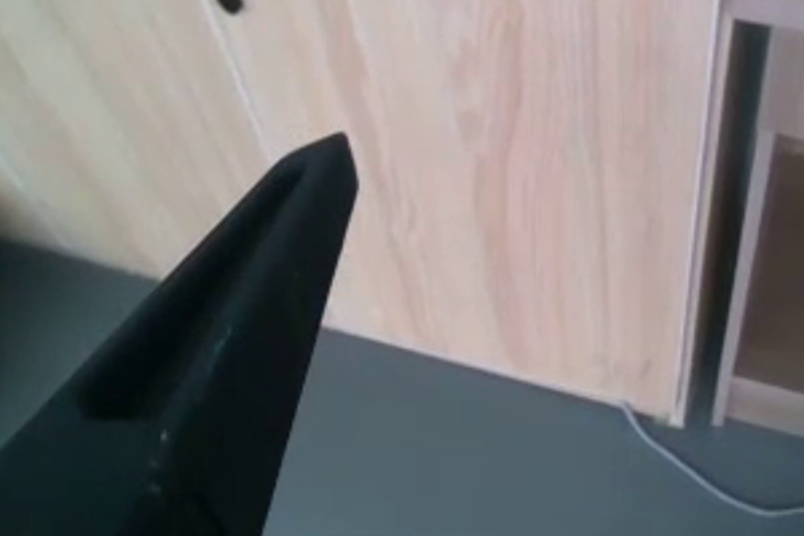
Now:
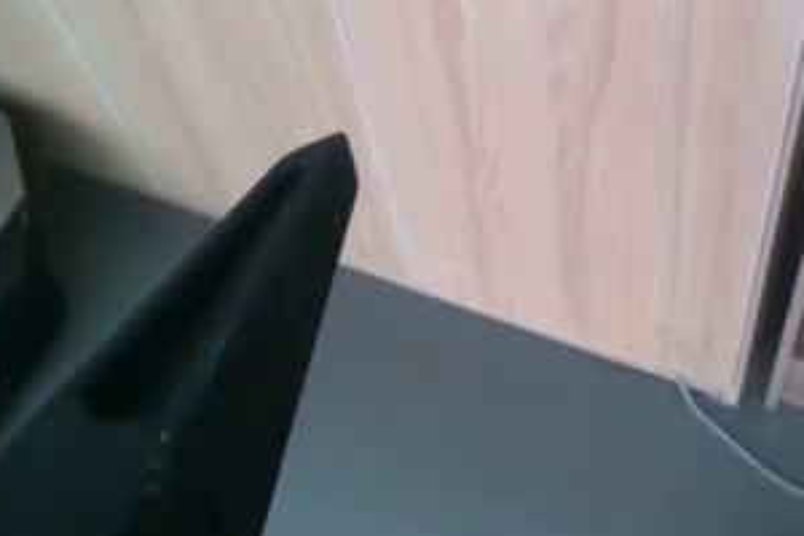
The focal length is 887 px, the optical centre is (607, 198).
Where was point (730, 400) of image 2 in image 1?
[675, 422]
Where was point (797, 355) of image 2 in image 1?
[738, 373]
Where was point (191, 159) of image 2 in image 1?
[96, 214]
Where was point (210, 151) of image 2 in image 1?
[115, 205]
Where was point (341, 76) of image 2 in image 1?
[243, 124]
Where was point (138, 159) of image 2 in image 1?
[39, 218]
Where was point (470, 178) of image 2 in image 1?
[388, 220]
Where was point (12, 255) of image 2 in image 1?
out of view
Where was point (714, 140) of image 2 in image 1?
[632, 170]
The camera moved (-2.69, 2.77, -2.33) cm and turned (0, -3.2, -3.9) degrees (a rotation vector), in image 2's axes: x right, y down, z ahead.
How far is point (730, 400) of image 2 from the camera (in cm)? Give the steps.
Same point in image 1: (675, 422)
Lens distortion: small
Without the rotation = (675, 422) rotated by (0, 3.2, 3.9) degrees = (710, 429)
Disparity in y = 429 - 400 = 29 px
Pixels from centre = 429 - 198 = 231 px
Depth = (focal length * move down - pixels from centre * move ahead) / disparity = (887 * 2.77 - 231 * (-2.33)) / 29 = (2456.99 - (-538.23)) / 29 = 2995.22 / 29 = 103.3 cm
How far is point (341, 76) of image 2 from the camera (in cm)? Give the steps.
Same point in image 1: (243, 124)
Lens distortion: small
Without the rotation = (243, 124) rotated by (0, 3.2, 3.9) degrees = (305, 103)
Disparity in x = 305 - 341 = -36 px
Pixels from centre = 305 - 607 = -302 px
Depth = (focal length * move right - pixels from centre * move ahead) / disparity = (887 * (-2.69) - (-302) * (-2.33)) / (-36) = (-2386.03 - 703.66) / (-36) = -3089.69 / (-36) = 85.8 cm
